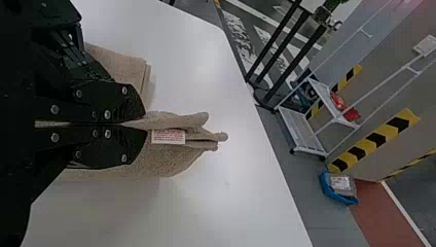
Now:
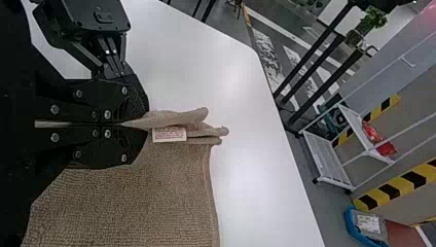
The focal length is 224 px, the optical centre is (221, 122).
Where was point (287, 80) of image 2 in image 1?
[259, 59]
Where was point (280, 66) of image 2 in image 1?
[252, 46]
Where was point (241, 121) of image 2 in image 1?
[212, 91]
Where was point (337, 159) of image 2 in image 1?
[311, 129]
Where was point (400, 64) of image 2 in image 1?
[360, 35]
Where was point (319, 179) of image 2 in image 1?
[295, 149]
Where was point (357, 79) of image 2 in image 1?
[323, 53]
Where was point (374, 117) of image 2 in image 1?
[341, 88]
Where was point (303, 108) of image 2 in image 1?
[277, 85]
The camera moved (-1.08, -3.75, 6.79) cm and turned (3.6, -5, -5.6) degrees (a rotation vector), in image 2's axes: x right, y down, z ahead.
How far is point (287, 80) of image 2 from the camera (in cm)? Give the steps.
In image 1: (259, 59)
Lens distortion: small
With the camera's turn undone = (259, 59) rotated by (-3.6, 5, 5.6) degrees = (284, 78)
Parallax in x = 284 - 287 = -3 px, too small to triangulate
Depth ≈ 207.6 cm
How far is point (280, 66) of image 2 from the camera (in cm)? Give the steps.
In image 1: (252, 46)
Lens distortion: small
With the camera's turn undone = (252, 46) rotated by (-3.6, 5, 5.6) degrees = (278, 65)
Parallax in x = 278 - 280 = -2 px, too small to triangulate
Depth ≈ 340.2 cm
